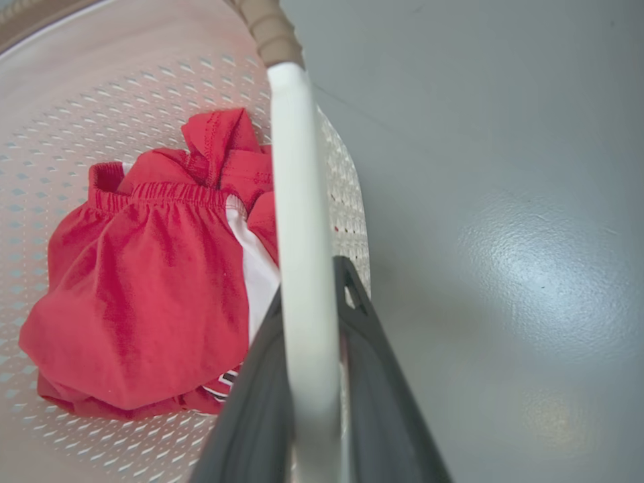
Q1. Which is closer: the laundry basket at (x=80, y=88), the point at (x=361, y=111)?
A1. laundry basket at (x=80, y=88)

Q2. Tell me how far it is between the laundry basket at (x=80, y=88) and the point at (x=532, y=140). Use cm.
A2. 24.5

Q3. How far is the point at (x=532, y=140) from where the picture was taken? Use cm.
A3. 18.0

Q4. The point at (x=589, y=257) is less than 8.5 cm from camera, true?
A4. No

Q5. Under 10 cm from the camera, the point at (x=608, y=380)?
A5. No

